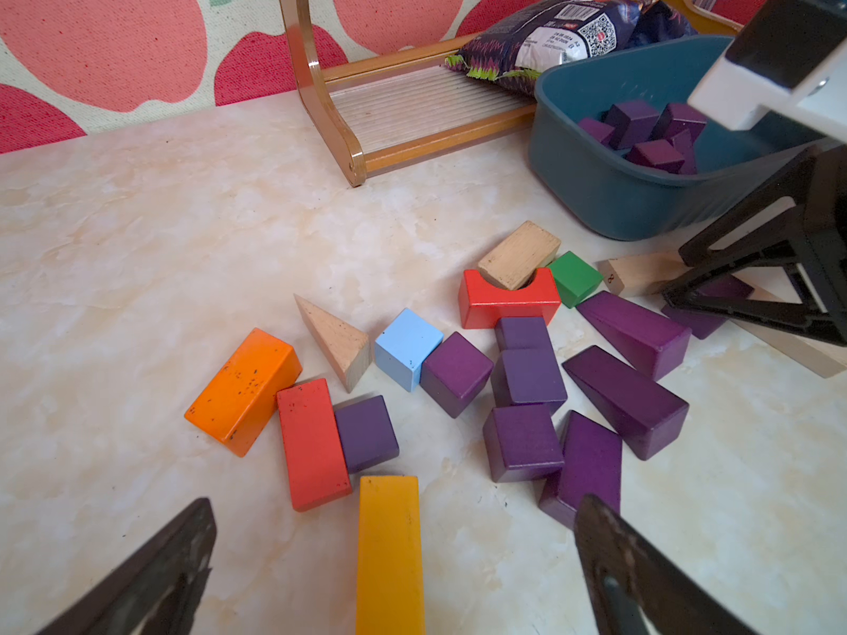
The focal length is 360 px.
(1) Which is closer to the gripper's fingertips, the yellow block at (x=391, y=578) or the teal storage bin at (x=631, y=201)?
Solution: the yellow block
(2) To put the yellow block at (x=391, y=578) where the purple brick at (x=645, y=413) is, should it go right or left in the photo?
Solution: right
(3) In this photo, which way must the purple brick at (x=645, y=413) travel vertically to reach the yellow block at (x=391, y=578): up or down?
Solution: down
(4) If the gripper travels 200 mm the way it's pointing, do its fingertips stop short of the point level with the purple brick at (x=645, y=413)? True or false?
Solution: false
